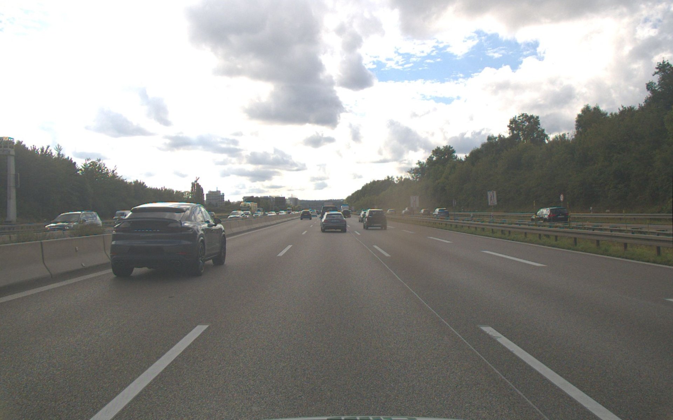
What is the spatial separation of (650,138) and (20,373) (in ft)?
187

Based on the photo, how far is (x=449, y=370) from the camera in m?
5.40

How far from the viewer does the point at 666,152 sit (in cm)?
4576

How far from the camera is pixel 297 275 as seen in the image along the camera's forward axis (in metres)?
12.9

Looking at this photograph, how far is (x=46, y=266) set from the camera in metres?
12.7

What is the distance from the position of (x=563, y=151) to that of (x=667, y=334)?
69.8 metres

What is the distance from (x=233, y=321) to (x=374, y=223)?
3797 cm

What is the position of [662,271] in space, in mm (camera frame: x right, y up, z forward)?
(7624, -1464, 13455)

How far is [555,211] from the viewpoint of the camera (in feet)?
137

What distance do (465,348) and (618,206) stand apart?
169 ft

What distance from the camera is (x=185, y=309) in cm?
874

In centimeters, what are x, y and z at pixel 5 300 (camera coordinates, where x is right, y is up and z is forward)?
(-575, -153, 969)

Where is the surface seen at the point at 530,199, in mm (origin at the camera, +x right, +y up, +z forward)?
(25341, 934, 76057)

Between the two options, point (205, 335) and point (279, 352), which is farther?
point (205, 335)

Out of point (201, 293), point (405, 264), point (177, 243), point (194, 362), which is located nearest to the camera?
point (194, 362)

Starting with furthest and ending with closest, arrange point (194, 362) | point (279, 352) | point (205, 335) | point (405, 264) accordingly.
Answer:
point (405, 264), point (205, 335), point (279, 352), point (194, 362)

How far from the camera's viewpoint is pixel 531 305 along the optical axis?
889cm

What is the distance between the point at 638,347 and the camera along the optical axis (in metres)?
6.22

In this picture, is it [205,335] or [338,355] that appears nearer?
[338,355]

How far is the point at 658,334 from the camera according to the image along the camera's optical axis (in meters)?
6.82

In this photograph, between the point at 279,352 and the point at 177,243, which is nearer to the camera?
the point at 279,352

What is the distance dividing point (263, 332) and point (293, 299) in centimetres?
279

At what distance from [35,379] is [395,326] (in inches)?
162
